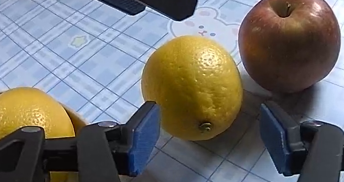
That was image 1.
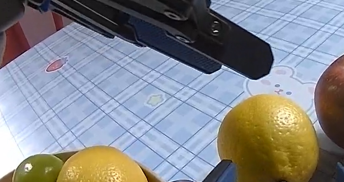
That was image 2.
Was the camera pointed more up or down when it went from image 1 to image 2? Up
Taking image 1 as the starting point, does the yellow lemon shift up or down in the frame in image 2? Down
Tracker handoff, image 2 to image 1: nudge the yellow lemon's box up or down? Up
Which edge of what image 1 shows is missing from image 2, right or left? Right
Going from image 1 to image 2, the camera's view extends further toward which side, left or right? Left
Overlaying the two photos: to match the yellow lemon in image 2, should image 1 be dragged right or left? Right
